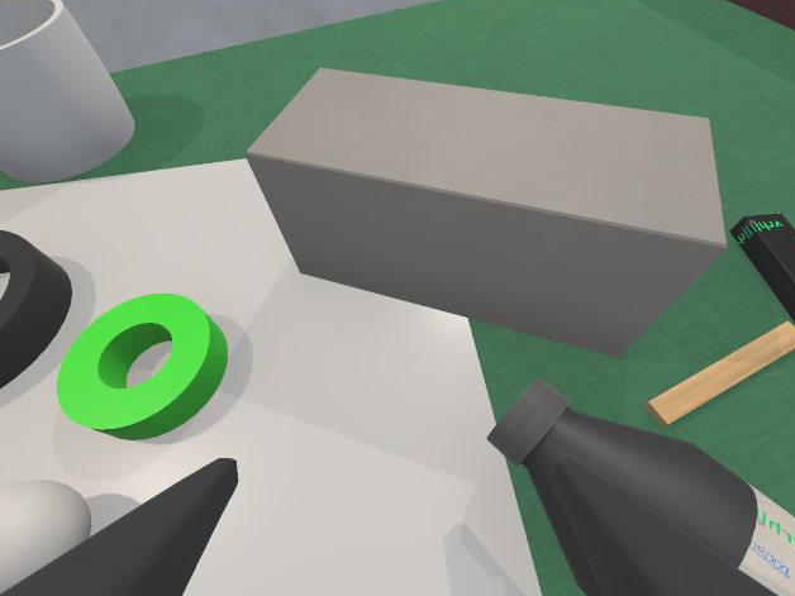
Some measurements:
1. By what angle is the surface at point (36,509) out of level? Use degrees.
51°
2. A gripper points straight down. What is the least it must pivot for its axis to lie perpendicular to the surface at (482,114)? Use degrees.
0°
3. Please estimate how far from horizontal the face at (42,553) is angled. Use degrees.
65°
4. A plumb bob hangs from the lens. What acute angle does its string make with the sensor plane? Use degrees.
57°
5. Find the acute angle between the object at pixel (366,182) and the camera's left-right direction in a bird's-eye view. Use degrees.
20°
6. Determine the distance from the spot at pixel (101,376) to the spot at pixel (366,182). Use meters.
0.14 m
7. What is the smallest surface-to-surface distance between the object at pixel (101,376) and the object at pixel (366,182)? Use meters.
0.05 m
